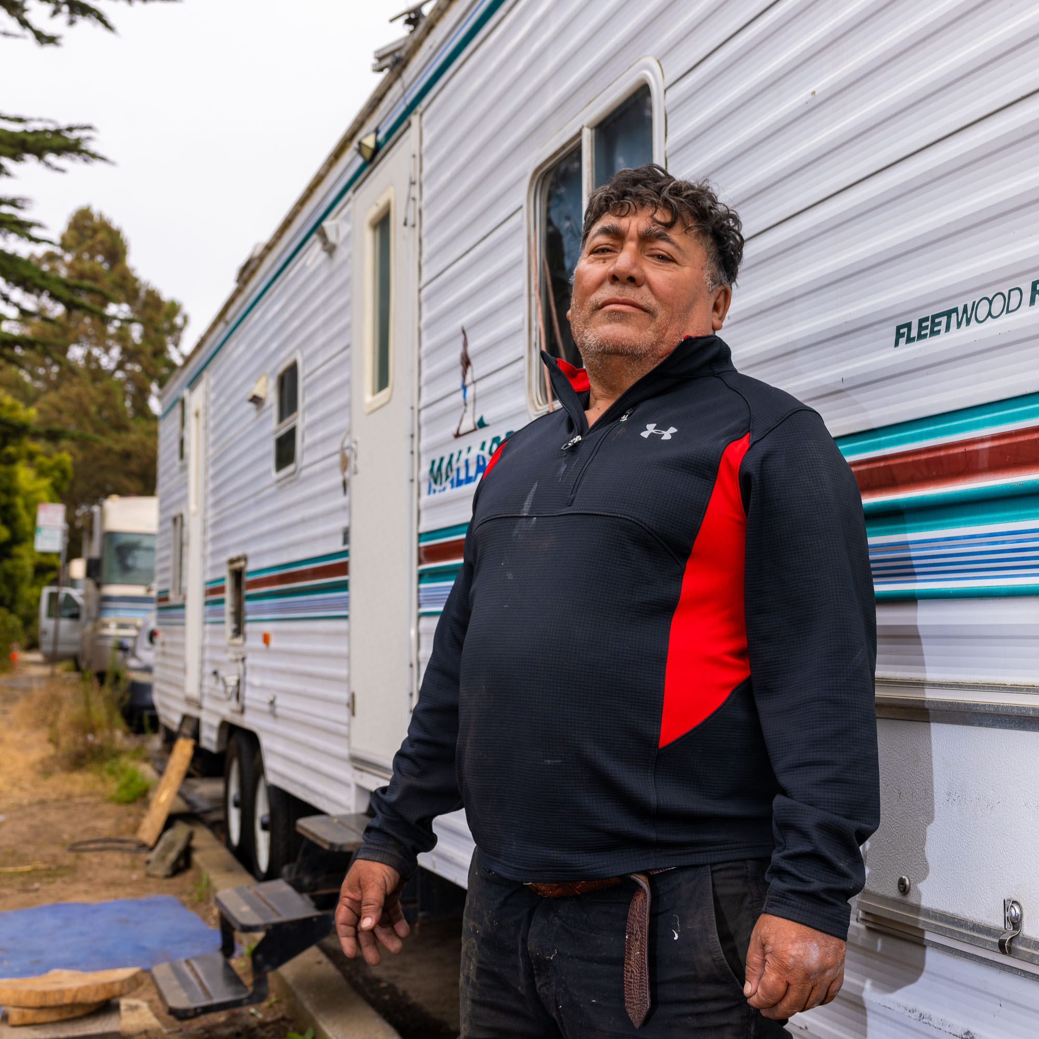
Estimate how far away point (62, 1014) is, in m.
3.602
